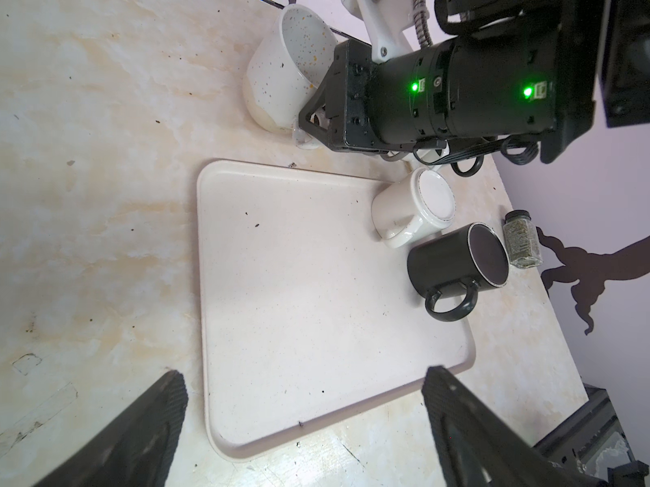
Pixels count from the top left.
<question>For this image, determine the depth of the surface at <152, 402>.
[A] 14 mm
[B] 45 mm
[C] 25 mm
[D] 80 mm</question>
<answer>D</answer>
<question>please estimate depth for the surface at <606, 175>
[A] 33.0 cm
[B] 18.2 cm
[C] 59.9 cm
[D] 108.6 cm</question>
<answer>C</answer>
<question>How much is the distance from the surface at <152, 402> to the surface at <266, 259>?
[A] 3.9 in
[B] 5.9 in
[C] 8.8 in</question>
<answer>C</answer>
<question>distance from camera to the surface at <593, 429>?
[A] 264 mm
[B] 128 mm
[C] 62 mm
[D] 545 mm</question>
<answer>D</answer>
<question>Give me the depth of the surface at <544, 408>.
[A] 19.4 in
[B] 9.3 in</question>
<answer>A</answer>
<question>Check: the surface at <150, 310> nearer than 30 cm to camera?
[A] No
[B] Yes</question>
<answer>B</answer>
